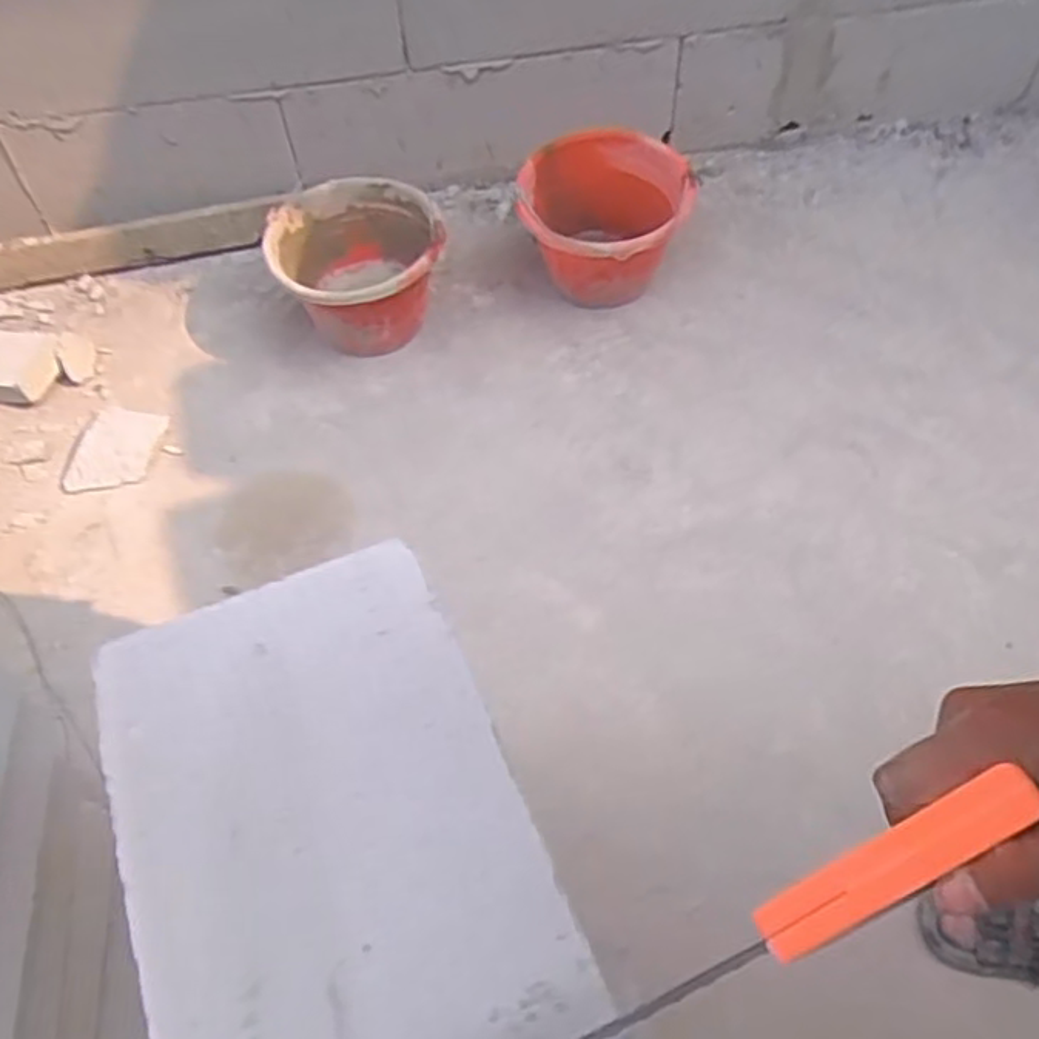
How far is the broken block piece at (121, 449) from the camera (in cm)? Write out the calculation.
Opposite edges: (62, 491), (168, 417)
Real size ~ 17.9 cm
Apparent size = sqrt((168 - 62)**2 + (491 - 417)**2) = 129 px
Focal length ~ 880 px
Distance from the camera = focal length * real size / apparent size = 880 * 17.9 / 129 = 122.1 cm
